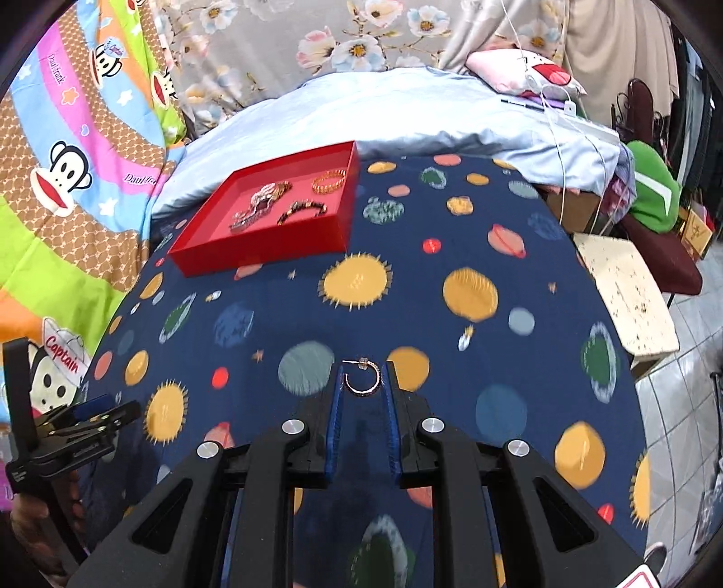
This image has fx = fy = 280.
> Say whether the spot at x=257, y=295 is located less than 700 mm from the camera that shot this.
yep
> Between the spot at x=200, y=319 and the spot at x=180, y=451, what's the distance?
around 15.1 cm
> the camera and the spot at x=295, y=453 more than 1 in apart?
yep
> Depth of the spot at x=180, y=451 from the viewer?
around 18.6 cm
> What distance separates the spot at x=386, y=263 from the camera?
around 27.7 cm
